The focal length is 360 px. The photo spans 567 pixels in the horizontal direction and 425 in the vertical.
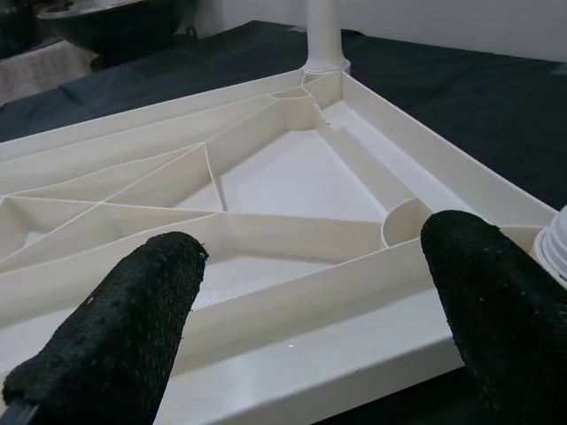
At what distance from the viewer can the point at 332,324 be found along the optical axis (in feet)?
0.527

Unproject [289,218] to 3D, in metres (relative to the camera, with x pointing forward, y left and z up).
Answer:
(0.193, 0.000, -0.004)

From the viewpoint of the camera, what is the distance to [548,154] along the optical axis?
0.262 meters

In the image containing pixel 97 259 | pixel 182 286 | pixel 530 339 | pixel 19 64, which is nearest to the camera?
pixel 530 339

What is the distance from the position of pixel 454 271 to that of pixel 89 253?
180mm

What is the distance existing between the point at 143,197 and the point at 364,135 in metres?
0.182

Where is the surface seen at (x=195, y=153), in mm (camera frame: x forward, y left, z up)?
(277, 73, 45)

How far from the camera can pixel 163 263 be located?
77mm

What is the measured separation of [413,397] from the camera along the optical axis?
143 millimetres

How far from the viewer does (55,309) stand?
19.8cm

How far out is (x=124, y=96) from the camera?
529 mm

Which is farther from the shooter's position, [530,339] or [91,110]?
[91,110]

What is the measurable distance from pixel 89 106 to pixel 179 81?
0.133 meters

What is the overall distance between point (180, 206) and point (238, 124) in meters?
0.087

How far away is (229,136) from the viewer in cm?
29.7

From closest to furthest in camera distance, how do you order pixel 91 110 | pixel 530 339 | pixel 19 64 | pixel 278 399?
pixel 530 339 → pixel 278 399 → pixel 91 110 → pixel 19 64

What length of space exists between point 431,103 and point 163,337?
354 millimetres

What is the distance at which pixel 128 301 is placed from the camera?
0.065 m

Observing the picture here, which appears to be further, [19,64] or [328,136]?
[19,64]

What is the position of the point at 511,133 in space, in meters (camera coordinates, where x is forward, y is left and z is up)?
(0.294, -0.181, 0.064)

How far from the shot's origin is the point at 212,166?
0.288 meters

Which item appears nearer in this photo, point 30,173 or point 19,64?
point 30,173

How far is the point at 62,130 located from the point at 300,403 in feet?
1.030
